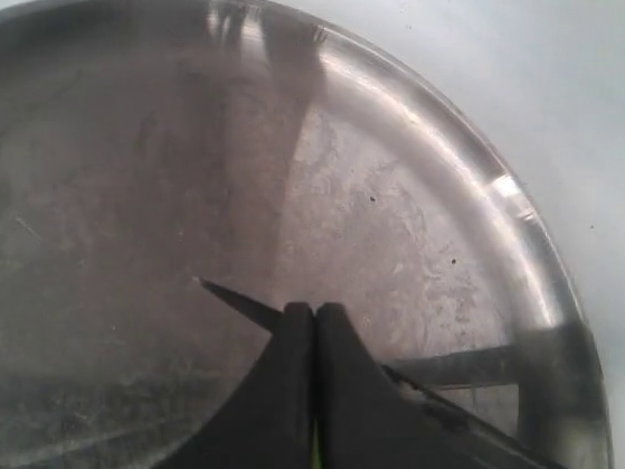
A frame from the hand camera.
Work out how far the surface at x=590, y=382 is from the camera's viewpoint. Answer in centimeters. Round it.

21

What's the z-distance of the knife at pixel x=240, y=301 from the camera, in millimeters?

173

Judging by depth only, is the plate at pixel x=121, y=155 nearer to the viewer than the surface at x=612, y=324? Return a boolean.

true

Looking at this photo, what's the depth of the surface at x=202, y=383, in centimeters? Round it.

16

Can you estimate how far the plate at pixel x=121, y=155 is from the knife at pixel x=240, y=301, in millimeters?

58

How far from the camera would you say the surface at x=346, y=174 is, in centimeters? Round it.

20

